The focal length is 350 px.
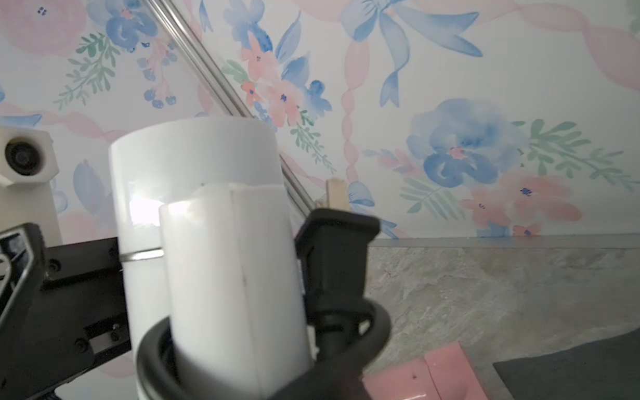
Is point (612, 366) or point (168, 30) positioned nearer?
point (612, 366)

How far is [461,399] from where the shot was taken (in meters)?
0.384

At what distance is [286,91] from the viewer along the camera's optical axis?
2.247 ft

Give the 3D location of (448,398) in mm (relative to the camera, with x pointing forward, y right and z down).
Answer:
(381, 127, 189)

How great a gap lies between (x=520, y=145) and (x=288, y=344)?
48.0 centimetres

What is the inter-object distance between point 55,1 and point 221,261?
30.66 inches

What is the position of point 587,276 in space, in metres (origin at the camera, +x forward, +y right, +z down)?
(0.466, 0.311, 0.085)

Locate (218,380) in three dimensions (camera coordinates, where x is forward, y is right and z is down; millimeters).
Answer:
(66, -20, 33)

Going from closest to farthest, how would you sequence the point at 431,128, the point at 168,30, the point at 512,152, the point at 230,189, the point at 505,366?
the point at 230,189 → the point at 505,366 → the point at 512,152 → the point at 431,128 → the point at 168,30

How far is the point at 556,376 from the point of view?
389mm

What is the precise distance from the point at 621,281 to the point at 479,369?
178 millimetres

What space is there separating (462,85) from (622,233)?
0.794 ft

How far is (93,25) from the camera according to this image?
0.619 m

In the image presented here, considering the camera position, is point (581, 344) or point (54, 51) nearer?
point (581, 344)

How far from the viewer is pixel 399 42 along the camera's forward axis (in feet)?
1.604

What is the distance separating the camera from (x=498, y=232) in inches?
22.75

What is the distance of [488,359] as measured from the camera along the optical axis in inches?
17.61

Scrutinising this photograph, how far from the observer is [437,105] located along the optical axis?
1.677ft

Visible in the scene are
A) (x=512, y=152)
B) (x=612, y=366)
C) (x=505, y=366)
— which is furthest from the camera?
(x=512, y=152)

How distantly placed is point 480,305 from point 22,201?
0.526 meters

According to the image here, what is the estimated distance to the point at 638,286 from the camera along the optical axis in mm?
427

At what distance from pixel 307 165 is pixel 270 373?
73.7 cm

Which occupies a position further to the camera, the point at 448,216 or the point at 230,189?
the point at 448,216
